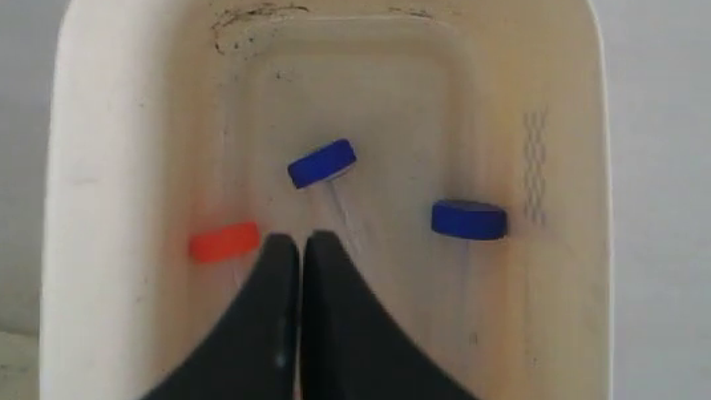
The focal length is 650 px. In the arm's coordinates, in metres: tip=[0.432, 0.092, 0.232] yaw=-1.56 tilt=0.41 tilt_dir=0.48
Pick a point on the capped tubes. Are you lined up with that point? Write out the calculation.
Capped tubes: at (322, 164)
Going straight down, the gripper lands at: (379, 171)
Gap right in the image ~ -0.027 m
Gap up in the image ~ 0.005 m
Image right, in the arm's axes = (cos(yaw), sin(yaw)) = (cos(-1.56), sin(-1.56)) = (0.011, -1.000)
Image up, in the arm's axes = (-sin(yaw), cos(yaw)) = (1.000, 0.011)
Move = gap right * image right + gap up * image up = -0.027 * (0.011, -1.000) + 0.005 * (1.000, 0.011) = (0.005, 0.027) m
New position = tip + move = (0.432, 0.092) + (0.005, 0.027) = (0.437, 0.119) m
Length of the move = sqrt(0.005**2 + 0.027**2) = 0.027 m
Lined up (within 0.02 m)? 0.027 >= 0.02, so no
